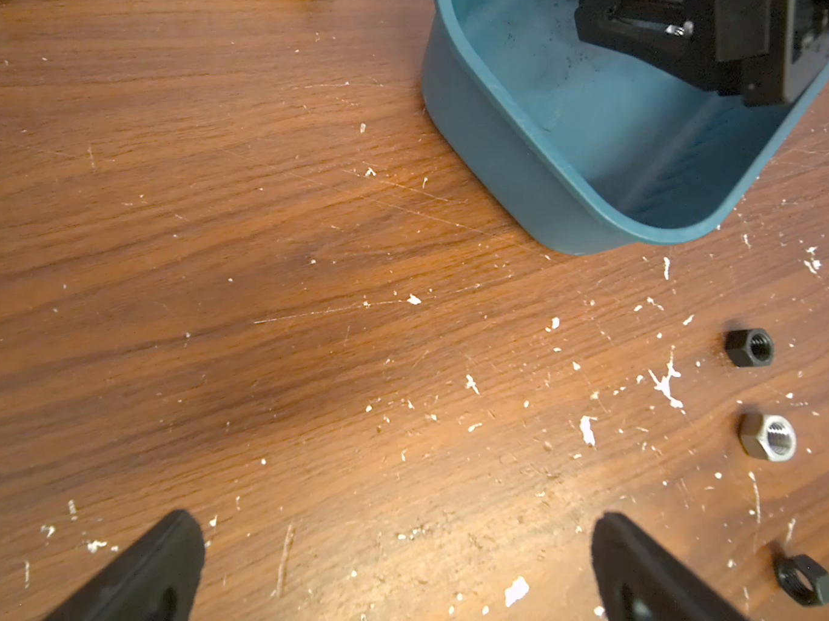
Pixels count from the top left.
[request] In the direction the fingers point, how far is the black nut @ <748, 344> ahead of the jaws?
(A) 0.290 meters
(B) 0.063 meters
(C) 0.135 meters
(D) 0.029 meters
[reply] (C) 0.135 meters
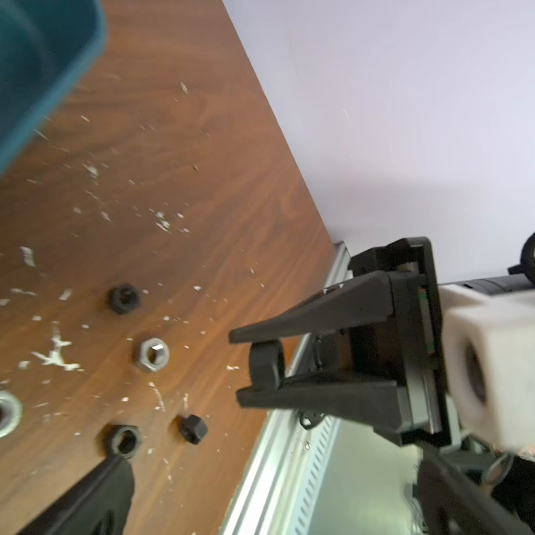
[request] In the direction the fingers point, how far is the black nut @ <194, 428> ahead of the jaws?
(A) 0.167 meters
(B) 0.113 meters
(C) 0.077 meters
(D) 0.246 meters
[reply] (B) 0.113 meters
